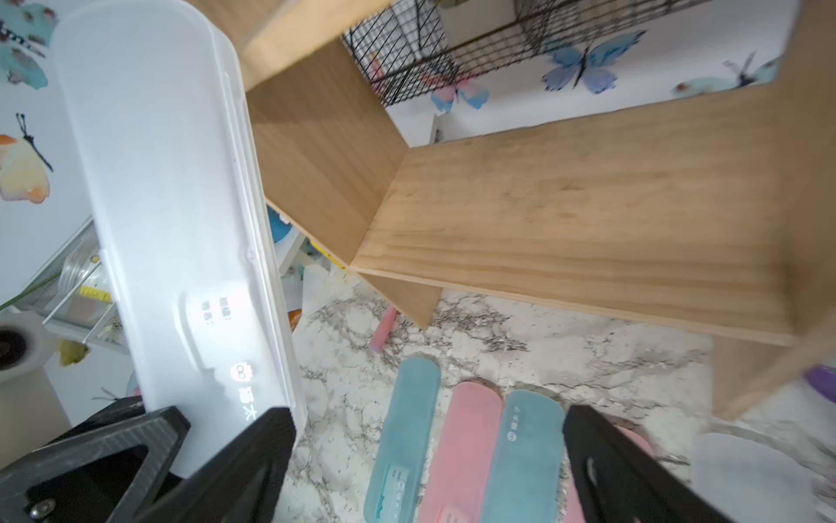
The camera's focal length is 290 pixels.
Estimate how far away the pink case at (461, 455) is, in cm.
41.1
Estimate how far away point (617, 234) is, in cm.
23.6
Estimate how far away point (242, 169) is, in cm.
14.2
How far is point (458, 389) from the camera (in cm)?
43.8
